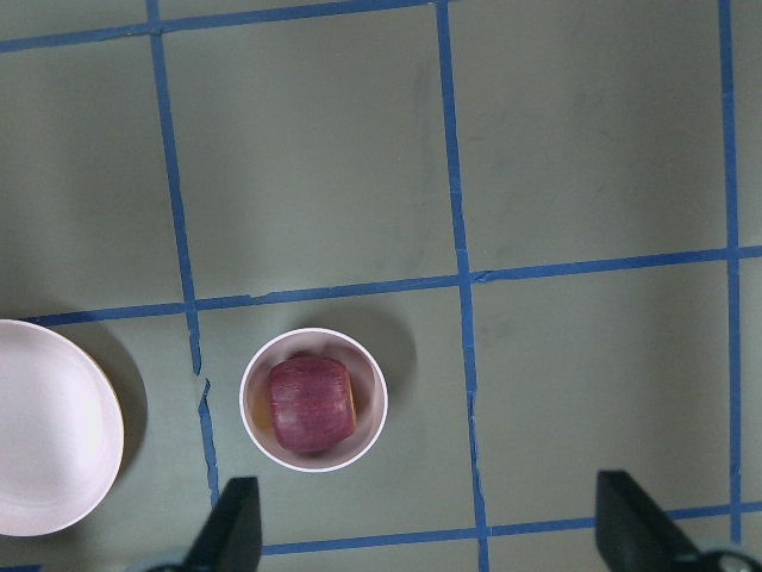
Prompt: If the gripper were to line up with the bowl at pixel (324, 342), would it shift left or right?
Response: left

Prompt: How far forward until the jaws are level with the bowl at pixel (324, 342) in centimetres?
Response: 31.2

